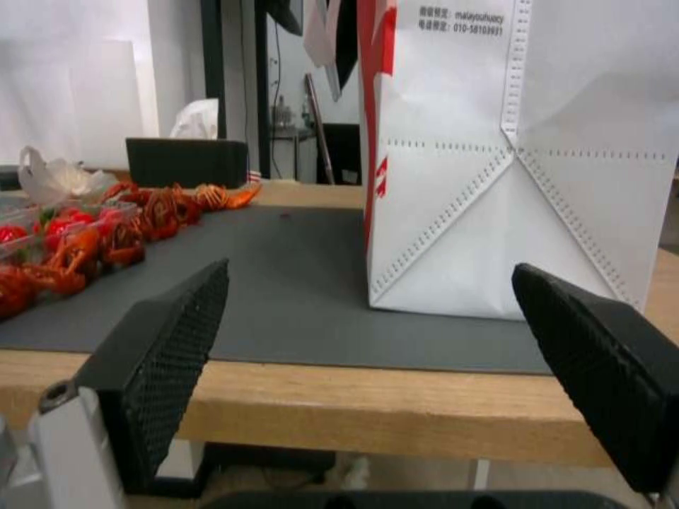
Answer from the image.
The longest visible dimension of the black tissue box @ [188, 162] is 9.9 inches.
